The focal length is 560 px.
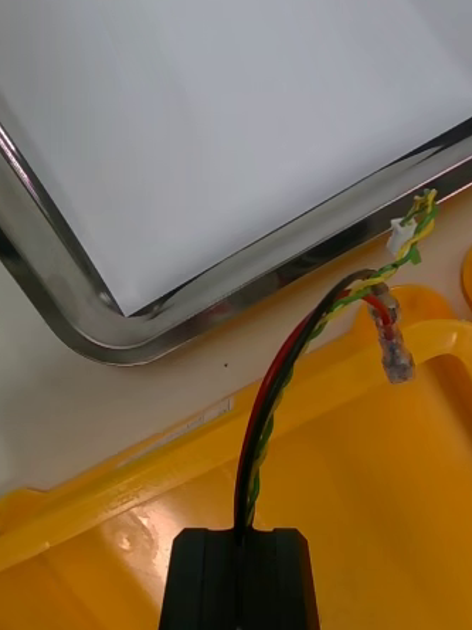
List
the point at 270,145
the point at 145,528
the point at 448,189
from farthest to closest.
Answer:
1. the point at 145,528
2. the point at 270,145
3. the point at 448,189

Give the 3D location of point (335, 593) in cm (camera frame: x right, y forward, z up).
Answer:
(5.9, 34.1, -16.4)

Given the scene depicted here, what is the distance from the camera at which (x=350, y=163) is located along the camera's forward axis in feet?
0.824

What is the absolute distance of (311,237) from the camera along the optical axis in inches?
9.64

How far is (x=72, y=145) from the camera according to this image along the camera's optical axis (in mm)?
262

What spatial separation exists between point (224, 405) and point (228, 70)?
0.547 ft

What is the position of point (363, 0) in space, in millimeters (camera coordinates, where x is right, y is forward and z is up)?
(55, 228, 134)

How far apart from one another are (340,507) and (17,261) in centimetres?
21.6

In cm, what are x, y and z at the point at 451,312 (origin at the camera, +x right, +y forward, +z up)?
(10.5, 27.3, 0.1)

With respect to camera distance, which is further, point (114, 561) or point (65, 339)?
point (114, 561)

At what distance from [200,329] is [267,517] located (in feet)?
0.436

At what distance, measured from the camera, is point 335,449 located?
30.7cm

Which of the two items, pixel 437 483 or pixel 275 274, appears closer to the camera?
pixel 275 274

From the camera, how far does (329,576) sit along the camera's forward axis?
33.8cm

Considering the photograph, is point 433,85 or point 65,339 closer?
point 433,85

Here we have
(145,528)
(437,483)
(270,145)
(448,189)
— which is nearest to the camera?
(448,189)

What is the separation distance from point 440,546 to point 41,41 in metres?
0.336

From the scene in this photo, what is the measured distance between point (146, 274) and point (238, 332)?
0.056 metres

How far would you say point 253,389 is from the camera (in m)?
0.292

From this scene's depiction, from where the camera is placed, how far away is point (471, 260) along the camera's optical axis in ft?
0.861

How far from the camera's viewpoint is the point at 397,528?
0.322m

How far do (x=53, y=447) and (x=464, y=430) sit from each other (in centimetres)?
22.7

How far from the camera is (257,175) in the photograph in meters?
0.258
